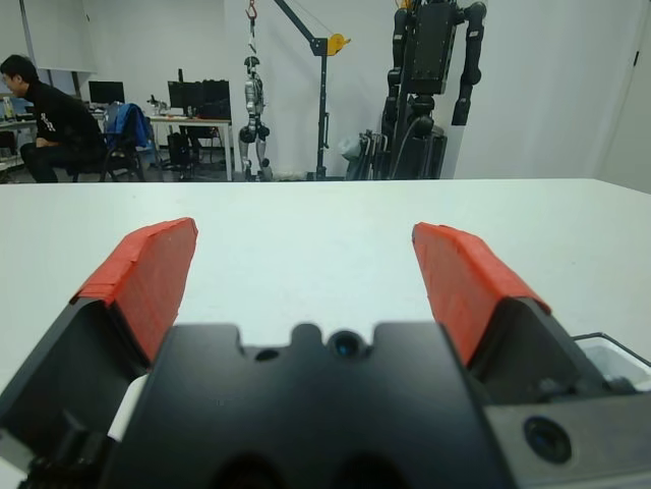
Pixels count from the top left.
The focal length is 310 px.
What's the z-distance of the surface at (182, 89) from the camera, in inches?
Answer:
111.5 in
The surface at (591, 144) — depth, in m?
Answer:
2.459 m
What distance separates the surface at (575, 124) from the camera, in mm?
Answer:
2406 mm
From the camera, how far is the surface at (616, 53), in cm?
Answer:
219.4 cm
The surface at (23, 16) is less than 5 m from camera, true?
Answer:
yes
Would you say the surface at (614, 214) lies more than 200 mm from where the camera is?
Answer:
yes
